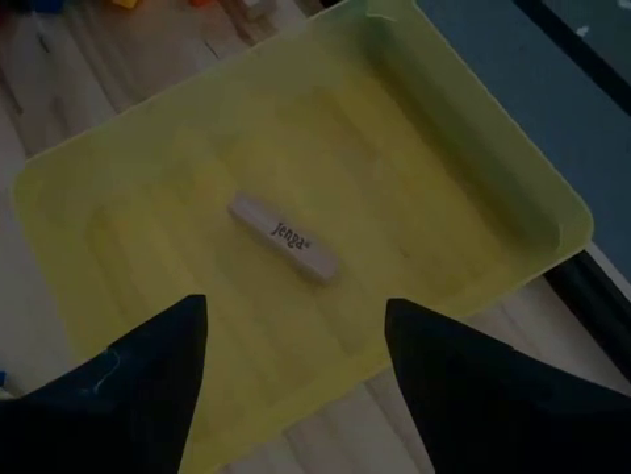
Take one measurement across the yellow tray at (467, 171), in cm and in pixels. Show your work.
Physical size ≈ 20.6 cm
Opposite edges: (207, 72), (384, 369)
Size in pixels = √((384 − 207)² + (369 − 72)²) = 346 px
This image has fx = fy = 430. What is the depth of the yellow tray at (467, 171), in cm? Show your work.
Distance from the camera = focal length × physical size ÷ size in pixels = 430 × 20.6 ÷ 346 = 25.6 cm
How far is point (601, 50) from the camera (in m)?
1.27
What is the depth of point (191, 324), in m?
0.09
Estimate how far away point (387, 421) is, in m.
0.25
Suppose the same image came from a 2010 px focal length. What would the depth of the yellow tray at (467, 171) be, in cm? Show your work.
Distance from the camera = focal length × physical size ÷ size in pixels = 2010 × 20.6 ÷ 346 = 119.7 cm
